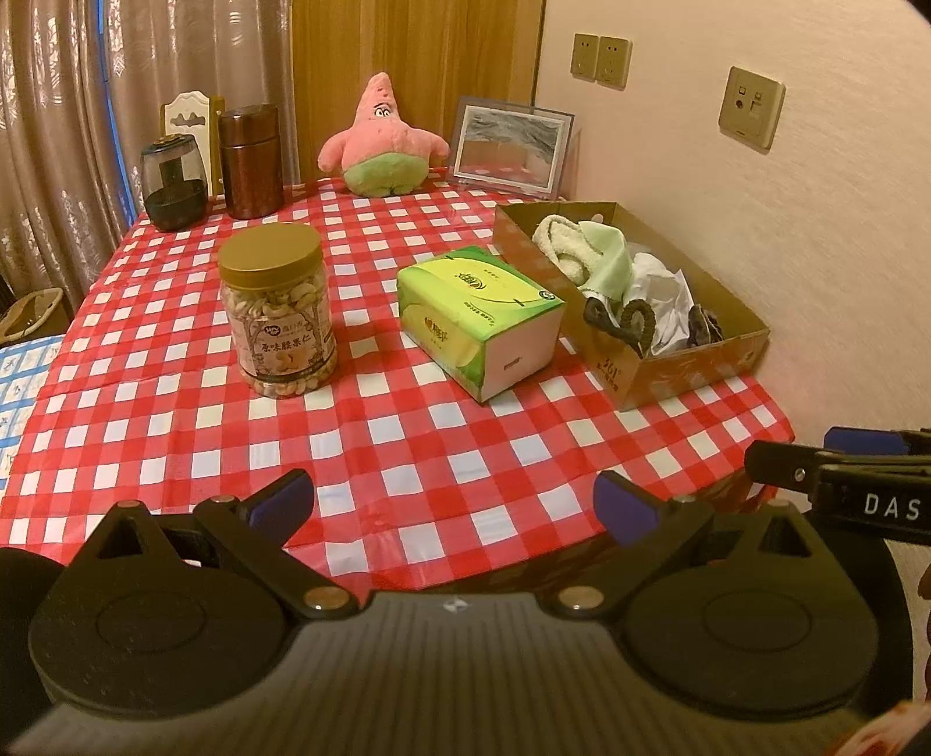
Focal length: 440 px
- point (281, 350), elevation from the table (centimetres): 5.0
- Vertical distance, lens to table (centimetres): 28.7
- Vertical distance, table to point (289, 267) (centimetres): 12.3
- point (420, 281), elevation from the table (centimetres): 7.6
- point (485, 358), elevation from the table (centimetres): 5.7
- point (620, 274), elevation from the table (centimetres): 8.5
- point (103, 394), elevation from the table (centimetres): 0.0
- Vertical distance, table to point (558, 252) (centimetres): 6.9
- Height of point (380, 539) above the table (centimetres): 0.0
